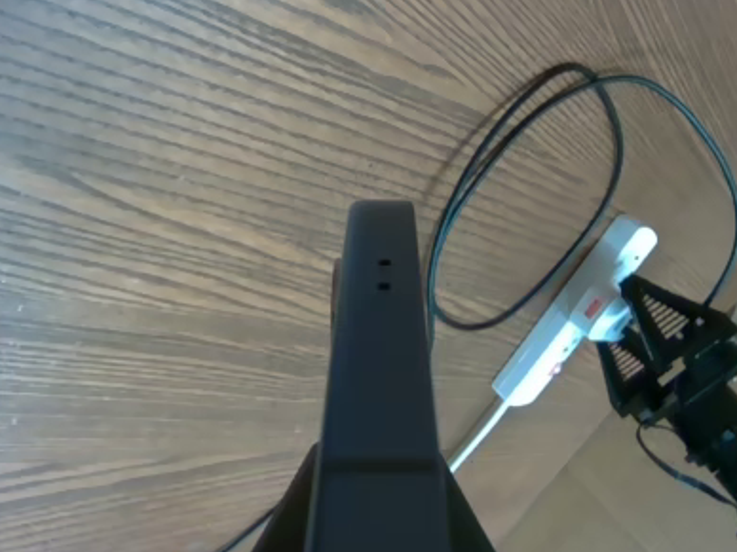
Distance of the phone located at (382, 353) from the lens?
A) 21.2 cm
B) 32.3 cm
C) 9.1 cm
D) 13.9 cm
C)

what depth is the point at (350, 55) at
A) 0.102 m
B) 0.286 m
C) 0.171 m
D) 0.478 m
B)

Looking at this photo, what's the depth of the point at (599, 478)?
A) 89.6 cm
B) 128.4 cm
A)

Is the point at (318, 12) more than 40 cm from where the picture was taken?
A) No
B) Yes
A)

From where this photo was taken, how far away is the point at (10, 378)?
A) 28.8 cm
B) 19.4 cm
A)

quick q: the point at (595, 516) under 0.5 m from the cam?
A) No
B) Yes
A)

